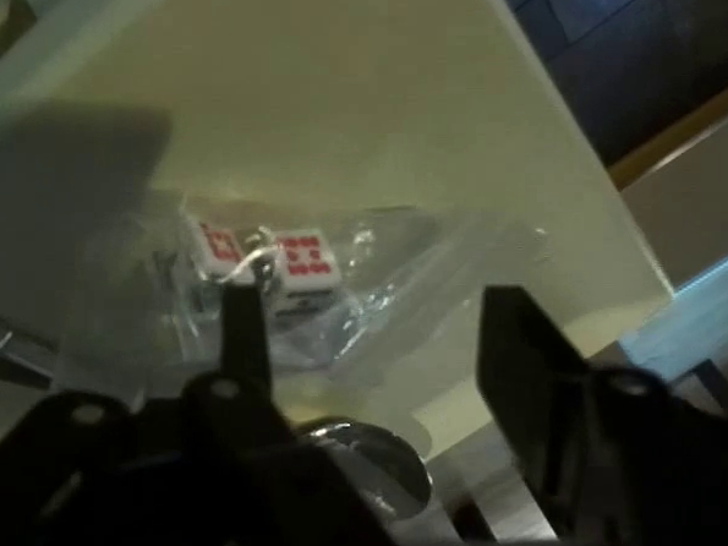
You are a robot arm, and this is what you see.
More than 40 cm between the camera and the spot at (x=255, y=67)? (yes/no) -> No.
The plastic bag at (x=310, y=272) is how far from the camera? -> It's about 0.233 m away.
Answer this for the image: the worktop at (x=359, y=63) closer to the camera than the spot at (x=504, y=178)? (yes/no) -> Yes.
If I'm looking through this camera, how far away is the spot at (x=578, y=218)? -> About 0.282 m.
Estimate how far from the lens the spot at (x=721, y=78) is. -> It's roughly 2.085 m from the lens.
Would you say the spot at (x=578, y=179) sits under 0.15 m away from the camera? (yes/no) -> No.
